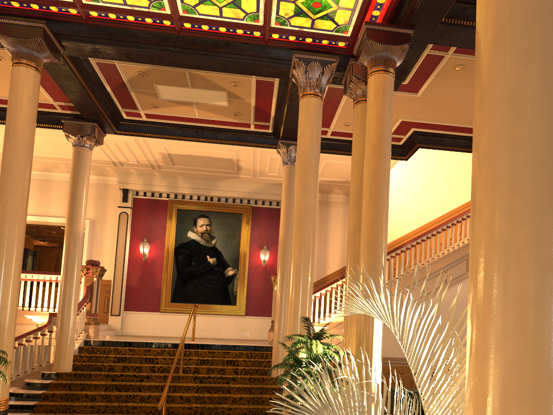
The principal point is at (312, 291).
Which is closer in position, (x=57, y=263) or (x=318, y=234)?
(x=318, y=234)

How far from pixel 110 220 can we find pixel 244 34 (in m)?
9.30

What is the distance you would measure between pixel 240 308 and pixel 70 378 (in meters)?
6.02

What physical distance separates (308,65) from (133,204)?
926 centimetres

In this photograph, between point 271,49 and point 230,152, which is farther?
point 230,152

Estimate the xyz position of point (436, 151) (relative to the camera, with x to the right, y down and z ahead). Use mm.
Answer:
(4107, -4750, 15983)

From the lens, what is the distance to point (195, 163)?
505 inches

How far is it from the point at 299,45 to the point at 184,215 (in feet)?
27.7

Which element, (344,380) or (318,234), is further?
(318,234)

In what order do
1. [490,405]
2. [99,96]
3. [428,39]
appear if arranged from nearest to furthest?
[490,405]
[428,39]
[99,96]

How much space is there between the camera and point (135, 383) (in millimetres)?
9017

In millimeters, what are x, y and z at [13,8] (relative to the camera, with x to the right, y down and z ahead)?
(-4160, -3865, 6419)

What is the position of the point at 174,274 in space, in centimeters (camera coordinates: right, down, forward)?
(-424, -52, 1427)

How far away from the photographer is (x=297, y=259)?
6.65m

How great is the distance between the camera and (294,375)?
222 inches

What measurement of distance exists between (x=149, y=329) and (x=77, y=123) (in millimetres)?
6535

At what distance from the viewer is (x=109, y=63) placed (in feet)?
25.4

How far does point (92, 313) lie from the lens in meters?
10.4

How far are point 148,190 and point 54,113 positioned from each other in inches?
179

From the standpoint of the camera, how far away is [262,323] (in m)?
14.5

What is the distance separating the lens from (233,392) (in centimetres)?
916

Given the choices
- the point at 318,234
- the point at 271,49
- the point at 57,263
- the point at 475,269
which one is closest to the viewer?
the point at 475,269

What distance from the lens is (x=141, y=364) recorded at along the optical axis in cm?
971
